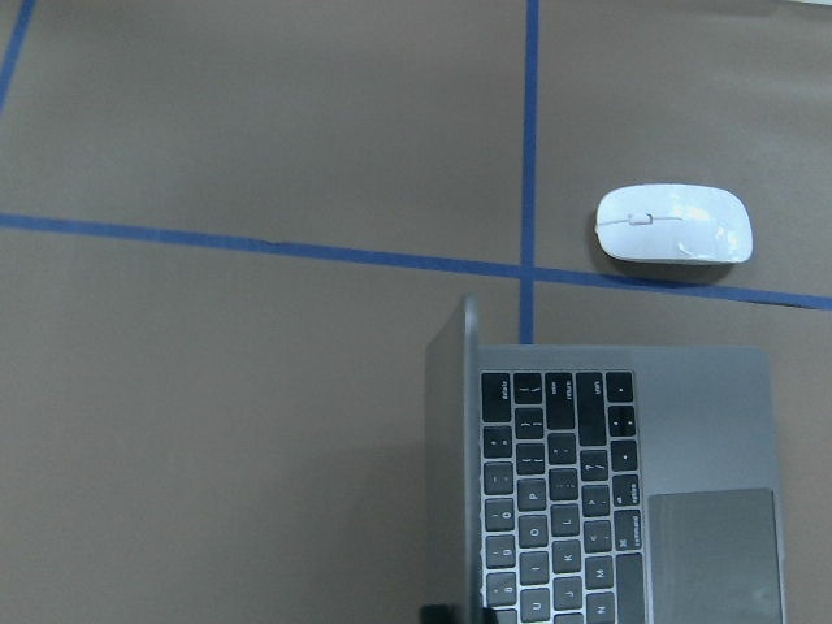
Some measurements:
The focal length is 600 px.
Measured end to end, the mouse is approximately 0.109 metres.
